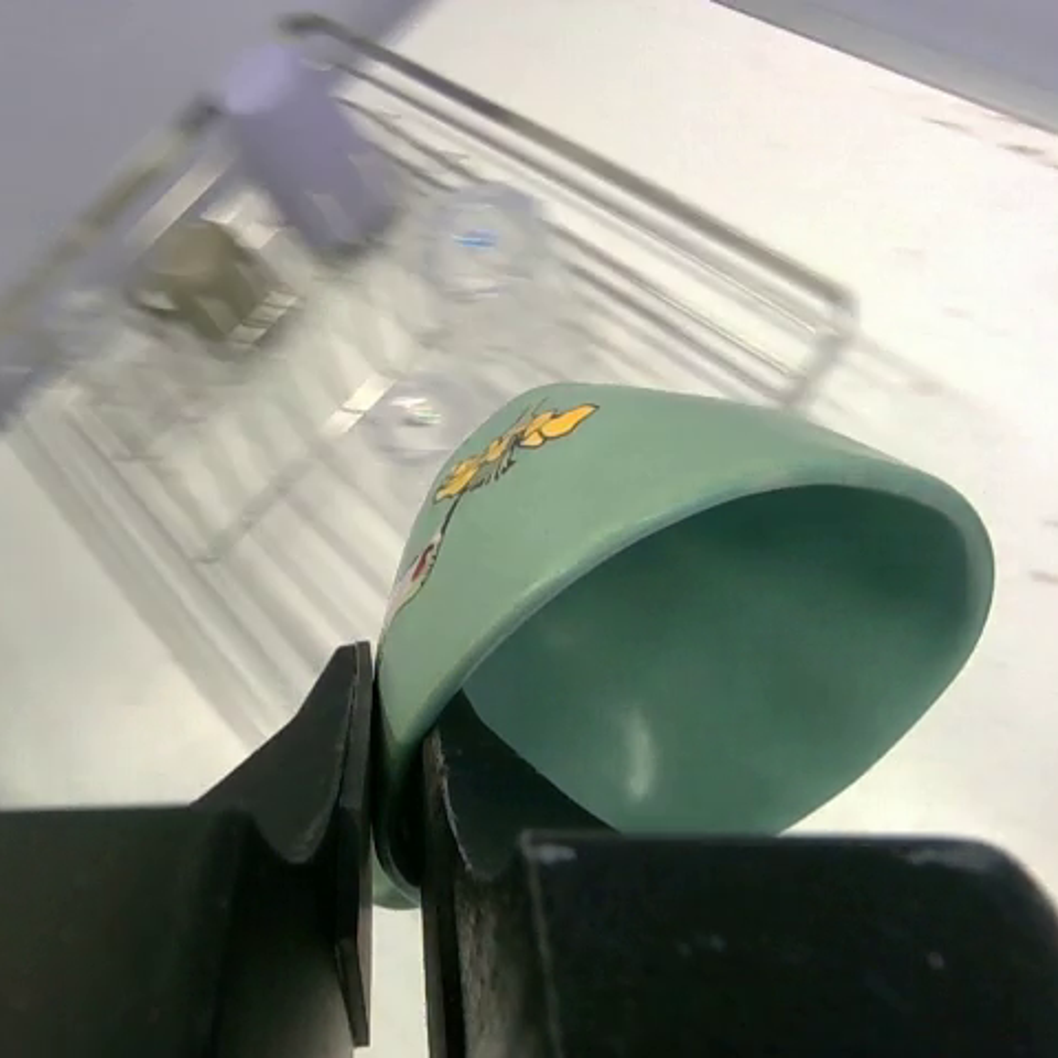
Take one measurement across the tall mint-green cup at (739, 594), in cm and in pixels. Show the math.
Physical size ≈ 8.7 cm
Edges: (378, 662), (991, 547)
Size in pixels = √((991 - 378)² + (662 - 547)²) = 624 px
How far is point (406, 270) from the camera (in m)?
0.558
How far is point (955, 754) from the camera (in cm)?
36.7
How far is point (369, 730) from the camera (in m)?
0.105
